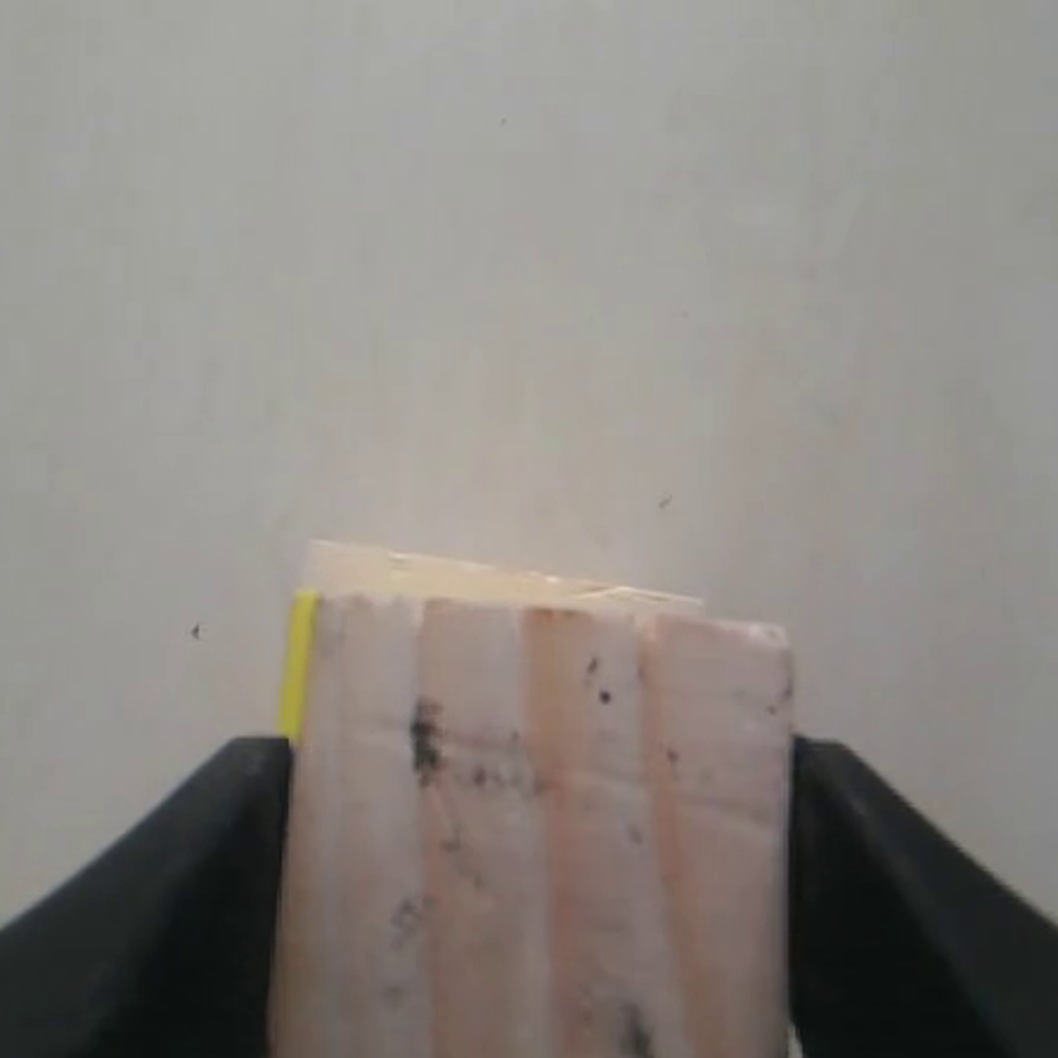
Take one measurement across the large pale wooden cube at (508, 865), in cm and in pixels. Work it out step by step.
True size ≈ 4.6 cm
Endpoints: (288, 862), (788, 870)
Apparent size = sqrt((788 - 288)^2 + (870 - 862)^2) = 500 px
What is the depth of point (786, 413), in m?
0.321
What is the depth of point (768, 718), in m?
0.110
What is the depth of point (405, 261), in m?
0.319
